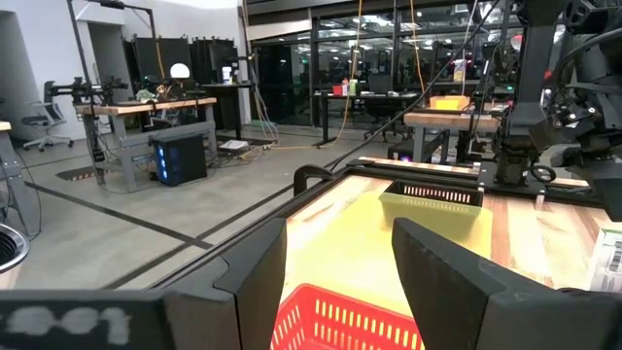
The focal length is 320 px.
Operator: Would the gripper still be short of the red basket located at column 327, row 321 after advancing 30 cm in the direction it points?
A) Yes
B) No
Robot: B)
Operator: vertical distance from gripper axis to the red basket located at column 327, row 321 (tool frame)?
A) 16.6 cm up
B) 16.6 cm down
Robot: B)
